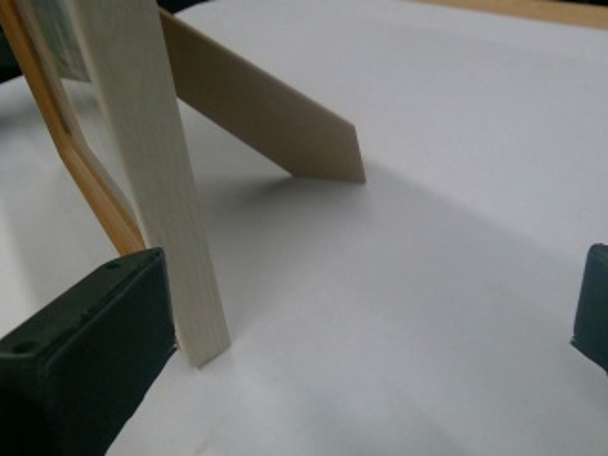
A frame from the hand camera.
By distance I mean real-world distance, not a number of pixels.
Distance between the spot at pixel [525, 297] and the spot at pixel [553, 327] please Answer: Approximately 0.6 inches.
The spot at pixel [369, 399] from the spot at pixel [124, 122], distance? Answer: Approximately 4.7 inches.
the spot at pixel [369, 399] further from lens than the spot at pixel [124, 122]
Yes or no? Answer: Yes.
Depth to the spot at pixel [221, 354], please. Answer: Approximately 7.0 inches.
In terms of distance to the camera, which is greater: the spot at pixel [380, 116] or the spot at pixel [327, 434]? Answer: The spot at pixel [380, 116].
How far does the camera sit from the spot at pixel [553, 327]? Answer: Approximately 5.9 inches.
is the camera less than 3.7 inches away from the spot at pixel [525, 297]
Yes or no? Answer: No.
